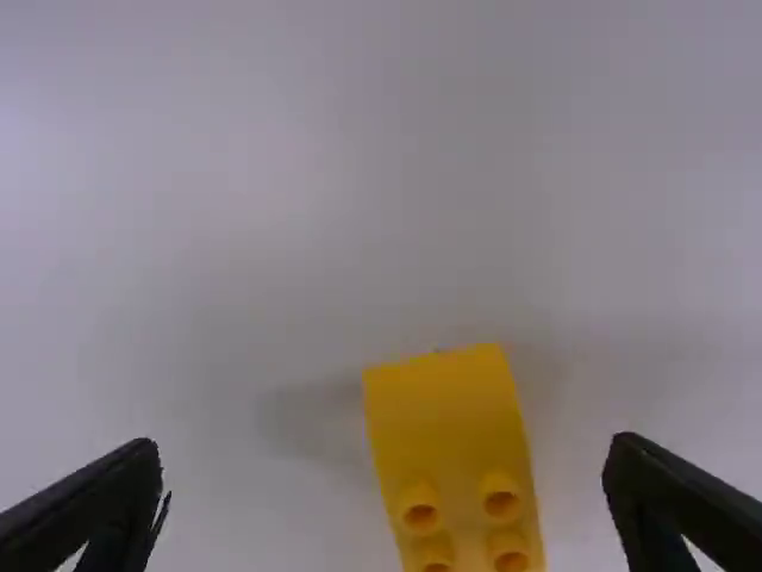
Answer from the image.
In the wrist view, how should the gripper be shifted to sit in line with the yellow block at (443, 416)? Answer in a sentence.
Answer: Move the gripper 0.4 in right and 0.5 in up.
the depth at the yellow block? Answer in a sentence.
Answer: It's about 3.5 in away.
